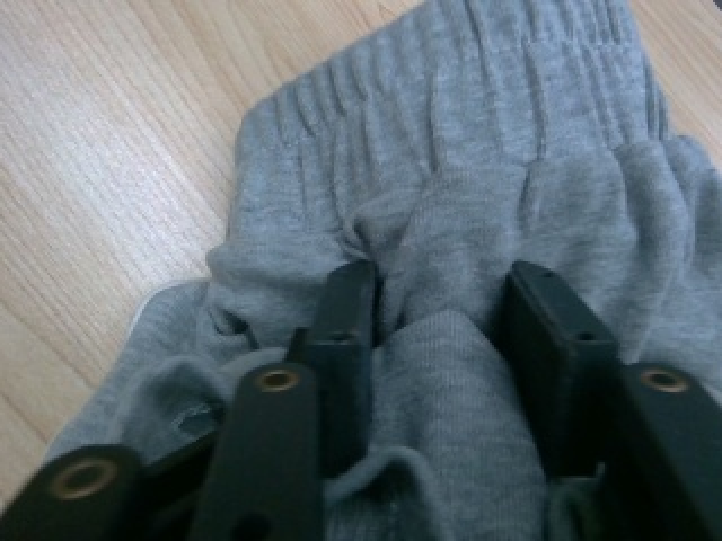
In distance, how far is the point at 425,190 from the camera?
9.0 cm

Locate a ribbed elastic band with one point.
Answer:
(483,136)

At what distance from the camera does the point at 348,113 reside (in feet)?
0.326

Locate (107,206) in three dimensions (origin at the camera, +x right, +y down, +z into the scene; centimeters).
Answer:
(-6.5, -1.7, 13.1)

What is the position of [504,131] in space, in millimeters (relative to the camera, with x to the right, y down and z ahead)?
(27, -27, 92)

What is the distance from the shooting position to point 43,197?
0.127 metres

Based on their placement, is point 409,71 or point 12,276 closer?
point 409,71

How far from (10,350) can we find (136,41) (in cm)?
9.1

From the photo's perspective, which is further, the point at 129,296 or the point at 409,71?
the point at 129,296

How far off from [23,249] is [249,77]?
0.256 feet

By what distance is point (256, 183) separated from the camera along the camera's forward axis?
0.104 m

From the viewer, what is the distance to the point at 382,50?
3.86 inches

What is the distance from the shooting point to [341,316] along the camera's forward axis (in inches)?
2.84

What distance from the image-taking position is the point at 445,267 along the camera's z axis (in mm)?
88

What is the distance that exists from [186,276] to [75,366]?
0.106 feet

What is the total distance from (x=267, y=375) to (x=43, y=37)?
13.1 cm

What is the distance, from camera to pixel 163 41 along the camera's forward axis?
14.9 centimetres

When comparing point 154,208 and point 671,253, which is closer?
point 671,253
